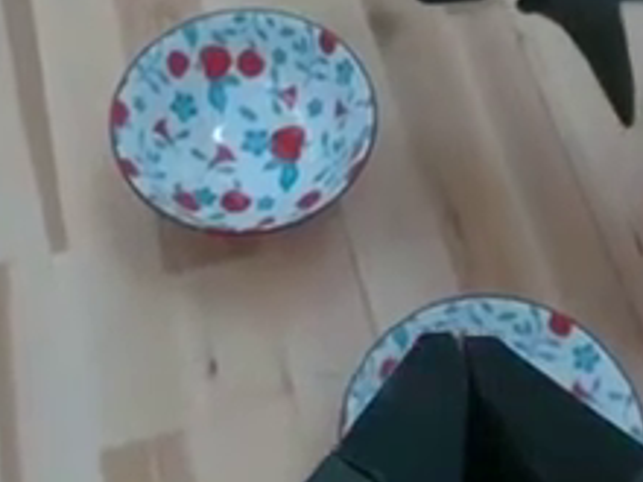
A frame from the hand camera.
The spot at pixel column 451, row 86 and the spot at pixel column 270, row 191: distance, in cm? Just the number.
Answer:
12
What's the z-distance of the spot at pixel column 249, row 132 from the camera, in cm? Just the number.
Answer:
48
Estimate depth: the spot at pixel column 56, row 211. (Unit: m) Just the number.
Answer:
0.48
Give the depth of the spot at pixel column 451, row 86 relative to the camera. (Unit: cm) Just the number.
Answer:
50
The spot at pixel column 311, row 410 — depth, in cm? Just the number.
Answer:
43
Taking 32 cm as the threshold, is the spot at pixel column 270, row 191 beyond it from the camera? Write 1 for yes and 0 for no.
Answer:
1
